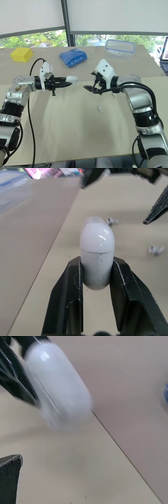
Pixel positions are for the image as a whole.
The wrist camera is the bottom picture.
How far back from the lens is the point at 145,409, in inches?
13.0 inches.
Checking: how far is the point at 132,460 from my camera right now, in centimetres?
26.2 centimetres.
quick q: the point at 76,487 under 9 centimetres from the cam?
Nope.
